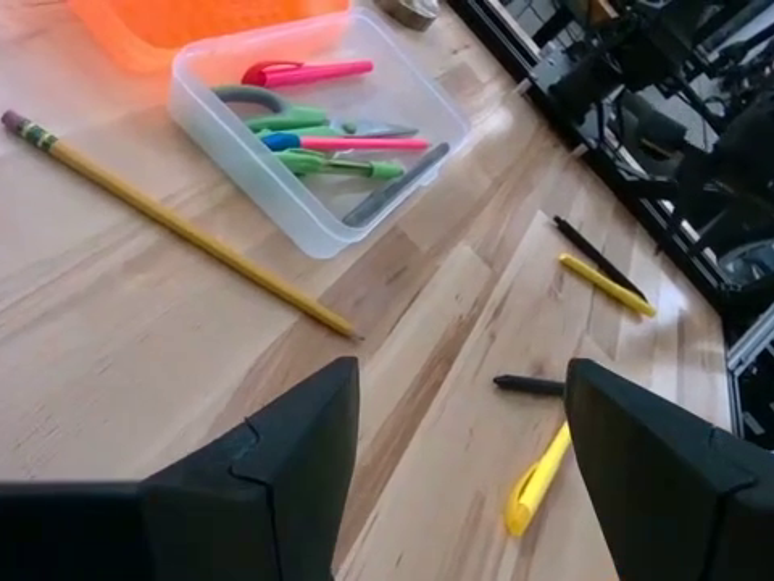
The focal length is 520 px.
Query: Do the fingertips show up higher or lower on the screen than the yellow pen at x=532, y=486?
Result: Higher.
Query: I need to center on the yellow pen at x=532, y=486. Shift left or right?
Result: Right.
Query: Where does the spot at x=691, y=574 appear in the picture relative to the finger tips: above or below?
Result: Below.
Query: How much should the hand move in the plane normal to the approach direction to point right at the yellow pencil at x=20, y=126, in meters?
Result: Left: 0.18 meters / up: 0.05 meters.
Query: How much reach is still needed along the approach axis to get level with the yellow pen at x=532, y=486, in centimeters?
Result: 15 centimeters.
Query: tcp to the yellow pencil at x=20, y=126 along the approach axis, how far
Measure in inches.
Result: 5 inches.
